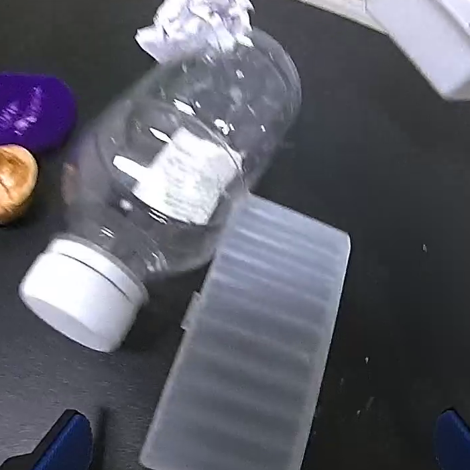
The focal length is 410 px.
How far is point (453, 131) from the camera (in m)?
0.234
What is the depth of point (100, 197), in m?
0.103
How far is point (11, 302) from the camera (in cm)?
13.0
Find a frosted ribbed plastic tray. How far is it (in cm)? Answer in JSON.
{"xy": [232, 421], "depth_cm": 13.1}
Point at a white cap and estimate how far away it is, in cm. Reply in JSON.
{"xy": [76, 285], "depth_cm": 9.5}
